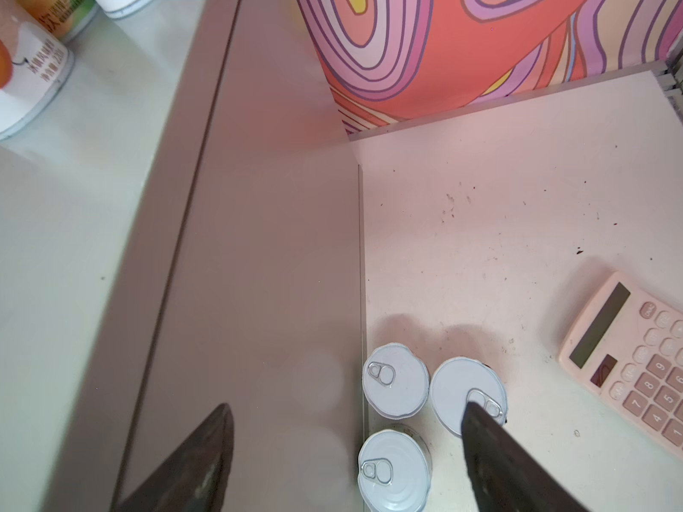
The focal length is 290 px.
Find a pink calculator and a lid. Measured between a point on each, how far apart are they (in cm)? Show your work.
Pink calculator: pixel (662, 368), depth ≈ 28.6 cm
Lid: pixel (394, 372), depth ≈ 32.9 cm
Difference in the image plane ≈ 26.0 cm
Depth difference = 32.9 - 28.6 = 4.3 cm
Distance = sqrt(difference in the image plane^2 + depth difference^2) = sqrt(26.0^2 + 4.3^2) = 26.4 cm
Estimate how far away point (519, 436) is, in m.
0.319
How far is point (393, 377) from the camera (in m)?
0.328
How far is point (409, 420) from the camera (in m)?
0.358
